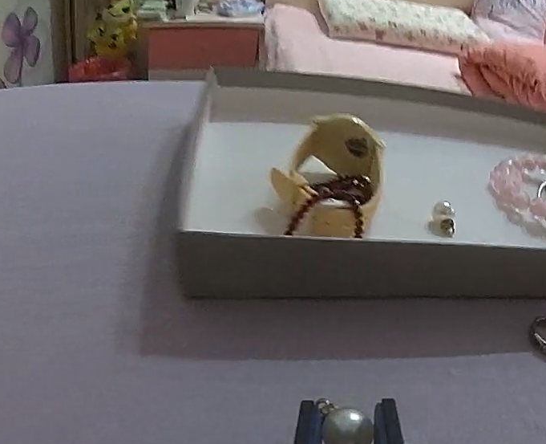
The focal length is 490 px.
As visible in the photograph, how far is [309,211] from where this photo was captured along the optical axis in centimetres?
23.9

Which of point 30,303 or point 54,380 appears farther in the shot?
point 30,303

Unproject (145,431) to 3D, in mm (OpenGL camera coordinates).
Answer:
(-46, -70, -156)

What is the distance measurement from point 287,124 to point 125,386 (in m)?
0.239

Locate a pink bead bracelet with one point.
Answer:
(543, 189)

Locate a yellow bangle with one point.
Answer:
(338,173)

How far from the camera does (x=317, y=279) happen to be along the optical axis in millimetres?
206

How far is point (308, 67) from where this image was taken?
1412mm

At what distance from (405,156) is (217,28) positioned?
1.663 meters

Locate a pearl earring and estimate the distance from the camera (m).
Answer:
(444, 217), 0.262 m

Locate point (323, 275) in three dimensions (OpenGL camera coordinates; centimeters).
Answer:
(2.1, -2.2, -20.5)

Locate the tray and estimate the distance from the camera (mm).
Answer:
(430, 274), 208 mm

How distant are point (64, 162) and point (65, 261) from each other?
103 millimetres

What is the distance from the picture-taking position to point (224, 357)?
7.29 inches

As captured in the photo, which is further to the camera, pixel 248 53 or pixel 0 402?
pixel 248 53

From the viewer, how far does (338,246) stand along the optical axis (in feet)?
0.642

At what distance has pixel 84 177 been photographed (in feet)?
0.946

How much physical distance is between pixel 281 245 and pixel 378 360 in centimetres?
6.1

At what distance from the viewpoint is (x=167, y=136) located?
1.108ft

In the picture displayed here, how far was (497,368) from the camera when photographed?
0.187m

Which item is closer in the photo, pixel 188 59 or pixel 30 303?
pixel 30 303
